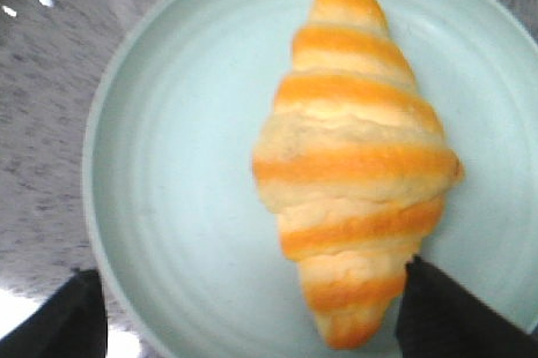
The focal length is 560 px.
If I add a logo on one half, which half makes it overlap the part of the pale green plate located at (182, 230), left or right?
left
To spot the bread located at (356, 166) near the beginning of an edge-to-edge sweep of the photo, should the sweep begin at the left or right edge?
right
